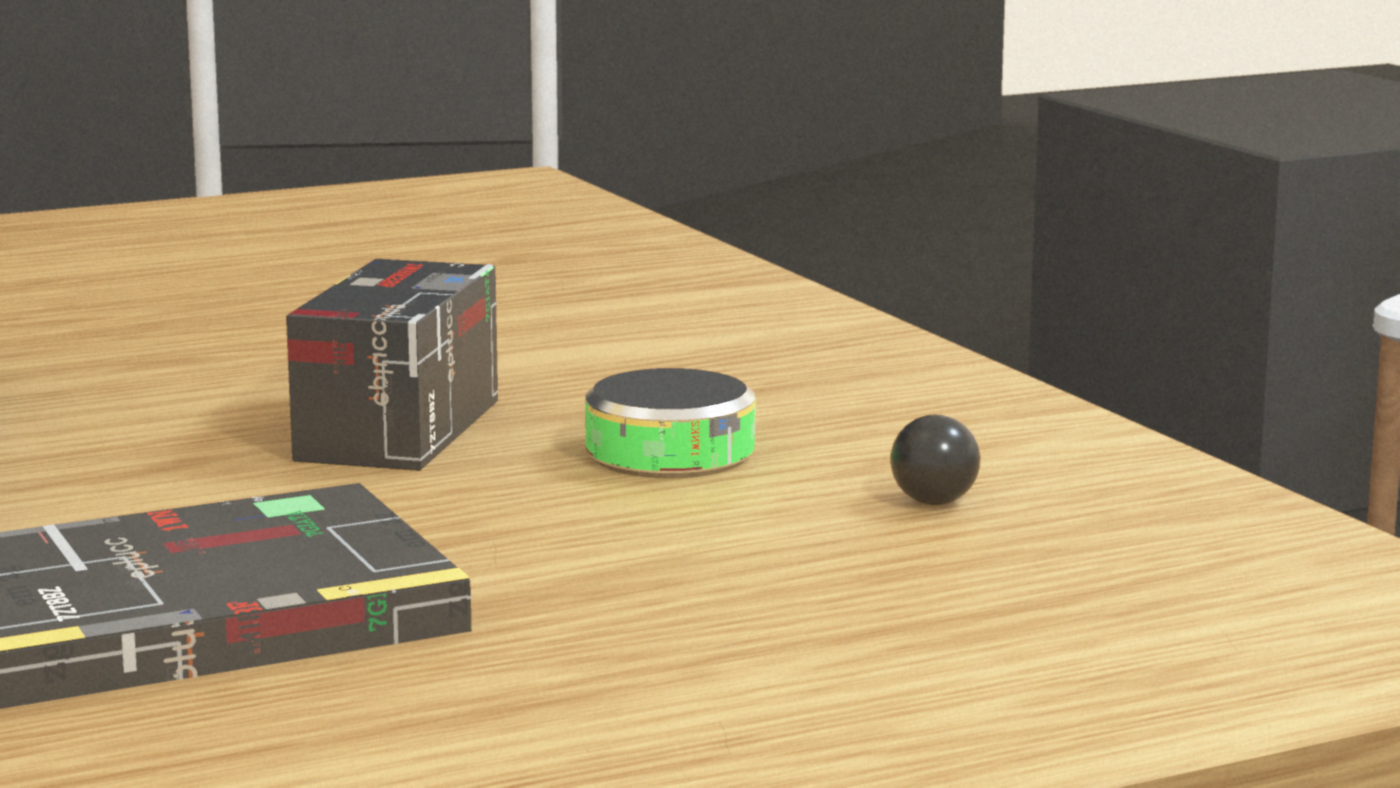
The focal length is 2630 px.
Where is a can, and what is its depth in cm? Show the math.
Position in the image: (670, 422)
Endpoints: (585, 423), (754, 423)
Span in the image = 754 − 585 = 169 px
Actual span ≈ 8.3 cm
Depth = focal length × actual span / span in the image = 2630 × 8.3 / 169 = 129.2 cm
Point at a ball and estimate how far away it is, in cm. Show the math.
Position in the image: (935, 459)
Endpoints: (890, 459), (980, 459)
Span in the image = 980 − 890 = 90 px
Actual span ≈ 4.2 cm
Depth = focal length × actual span / span in the image = 2630 × 4.2 / 90 = 122.7 cm
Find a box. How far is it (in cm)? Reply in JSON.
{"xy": [392, 363], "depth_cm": 128.3}
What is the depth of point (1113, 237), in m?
3.595
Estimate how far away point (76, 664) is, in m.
1.013
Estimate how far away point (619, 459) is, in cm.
128.6
